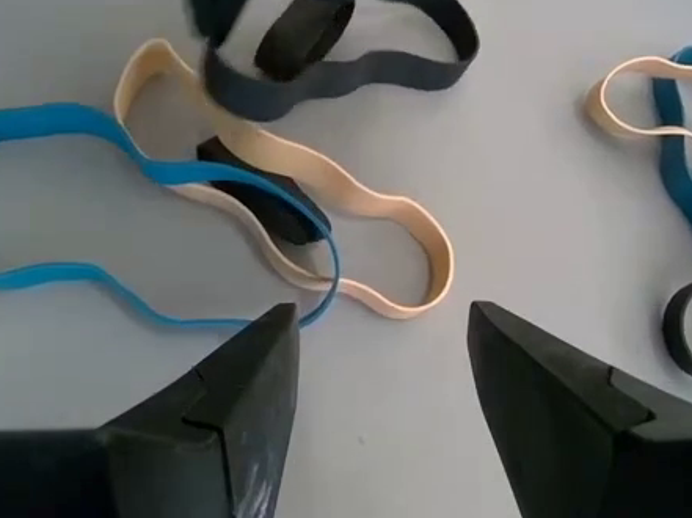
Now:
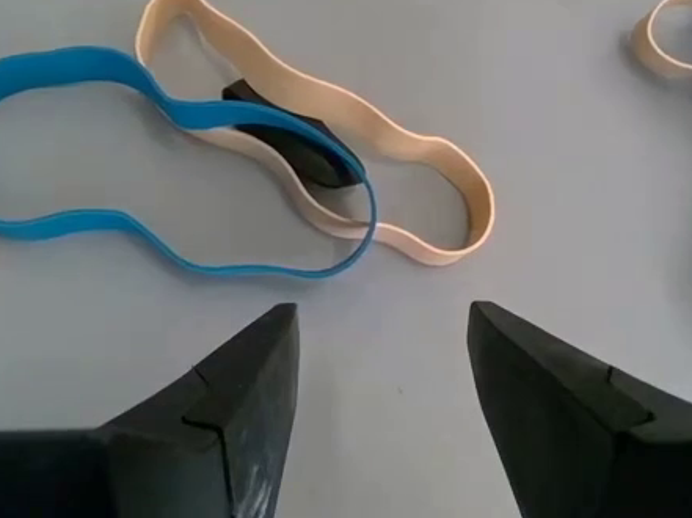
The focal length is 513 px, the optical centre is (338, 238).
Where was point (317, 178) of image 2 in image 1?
[285, 233]
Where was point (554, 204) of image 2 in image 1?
[512, 260]
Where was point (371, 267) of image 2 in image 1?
[337, 320]
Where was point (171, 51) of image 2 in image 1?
[148, 107]
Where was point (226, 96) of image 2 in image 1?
[201, 156]
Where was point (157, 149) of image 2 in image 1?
[131, 203]
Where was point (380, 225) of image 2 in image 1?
[344, 280]
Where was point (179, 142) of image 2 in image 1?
[152, 195]
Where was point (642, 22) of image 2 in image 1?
[595, 88]
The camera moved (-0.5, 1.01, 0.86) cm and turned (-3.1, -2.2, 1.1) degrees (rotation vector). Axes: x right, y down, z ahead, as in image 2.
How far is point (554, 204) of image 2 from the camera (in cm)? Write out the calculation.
In image 1: (512, 260)
Lens distortion: small
Without the rotation = (512, 260) rotated by (3.1, 2.2, -1.1) degrees = (534, 229)
Parallax in y = 229 - 204 = 25 px
Pixels from centre = 229 - 238 = -9 px
Depth = (focal length * move down - pixels from centre * move ahead) / parallax = (513 * 1.01 - (-9) * 0.86) / 25 = (518.13 - (-7.74)) / 25 = 525.87 / 25 = 21.0 cm
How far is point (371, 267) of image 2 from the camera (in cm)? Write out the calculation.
In image 1: (337, 320)
Lens distortion: small
Without the rotation = (337, 320) rotated by (3.1, 2.2, -1.1) degrees = (358, 292)
Parallax in y = 292 - 267 = 25 px
Pixels from centre = 292 - 238 = 54 px
Depth = (focal length * move down - pixels from centre * move ahead) / parallax = (513 * 1.01 - 54 * 0.86) / 25 = (518.13 - 46.44) / 25 = 471.69 / 25 = 18.9 cm
